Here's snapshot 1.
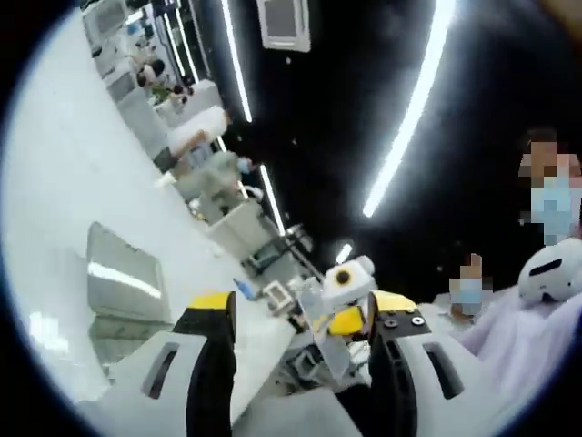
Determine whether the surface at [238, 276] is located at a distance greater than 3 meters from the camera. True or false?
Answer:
false
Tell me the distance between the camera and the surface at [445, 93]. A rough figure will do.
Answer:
around 1.3 meters
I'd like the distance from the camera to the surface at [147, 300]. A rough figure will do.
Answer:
around 0.2 meters
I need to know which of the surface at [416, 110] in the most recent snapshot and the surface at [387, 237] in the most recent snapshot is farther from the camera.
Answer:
the surface at [387, 237] in the most recent snapshot
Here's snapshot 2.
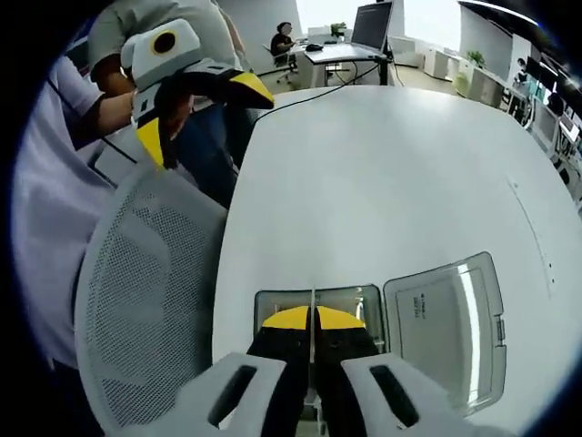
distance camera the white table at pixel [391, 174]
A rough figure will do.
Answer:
around 0.3 meters
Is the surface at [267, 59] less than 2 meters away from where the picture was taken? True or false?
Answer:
false
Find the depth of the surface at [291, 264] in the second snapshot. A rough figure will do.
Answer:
around 0.2 meters
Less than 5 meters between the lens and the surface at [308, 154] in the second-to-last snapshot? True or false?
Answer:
true
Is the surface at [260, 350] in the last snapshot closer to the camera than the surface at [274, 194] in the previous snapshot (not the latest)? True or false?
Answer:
true
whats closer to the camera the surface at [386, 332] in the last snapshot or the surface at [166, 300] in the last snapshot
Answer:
the surface at [386, 332] in the last snapshot
